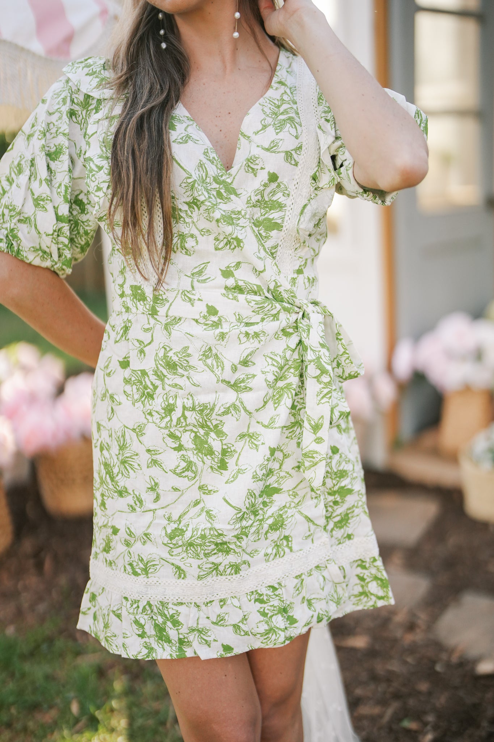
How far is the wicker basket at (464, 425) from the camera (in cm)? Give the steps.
Edges: (456, 390), (456, 456)
Actual size: about 33.2 cm
Size in pixels = 456 - 390 = 66 px
Focal length: about 730 px
Depth = focal length * actual size / size in pixels = 730 * 33.2 / 66 = 367.2 cm
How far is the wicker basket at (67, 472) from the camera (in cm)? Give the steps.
Edges: (68, 441), (68, 517)
Actual size: about 33.8 cm
Size in pixels = 517 - 441 = 76 px
Depth = focal length * actual size / size in pixels = 730 * 33.8 / 76 = 324.7 cm
